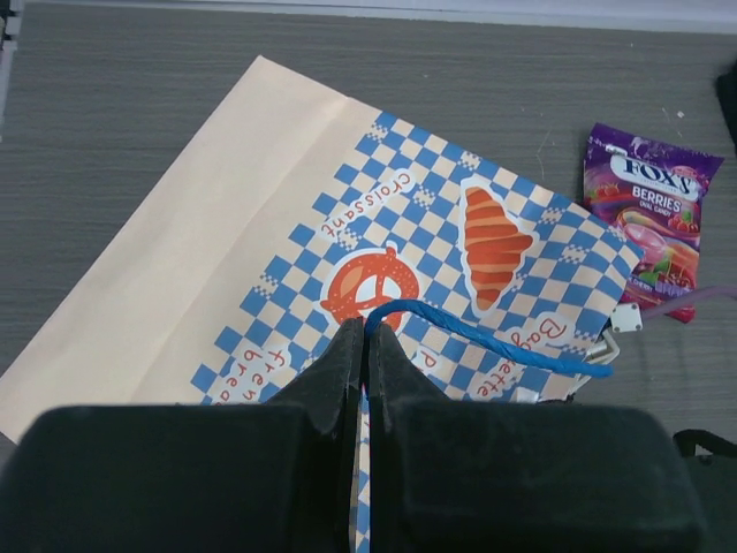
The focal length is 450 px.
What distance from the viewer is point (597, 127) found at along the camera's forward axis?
45.8cm

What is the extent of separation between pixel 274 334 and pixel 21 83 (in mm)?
430

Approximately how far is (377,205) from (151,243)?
139 millimetres

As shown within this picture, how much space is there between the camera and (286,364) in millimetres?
243

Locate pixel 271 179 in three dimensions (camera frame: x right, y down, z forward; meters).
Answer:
(-0.061, -0.061, 0.279)

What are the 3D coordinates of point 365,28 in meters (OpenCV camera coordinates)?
(-0.004, -0.275, 0.493)

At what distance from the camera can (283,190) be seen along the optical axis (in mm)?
276

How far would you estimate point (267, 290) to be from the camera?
255mm

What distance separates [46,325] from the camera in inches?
10.22

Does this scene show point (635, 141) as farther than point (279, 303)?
Yes

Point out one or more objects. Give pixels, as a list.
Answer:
- blue cord handle (483, 340)

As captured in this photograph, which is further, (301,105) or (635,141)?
(635,141)

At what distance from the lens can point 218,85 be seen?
1.527 ft

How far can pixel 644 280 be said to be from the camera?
42.9cm

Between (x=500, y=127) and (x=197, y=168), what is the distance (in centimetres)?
32.5

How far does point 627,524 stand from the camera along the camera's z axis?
0.096ft

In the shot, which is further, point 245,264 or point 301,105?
point 301,105

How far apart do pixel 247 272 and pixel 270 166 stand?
0.071m
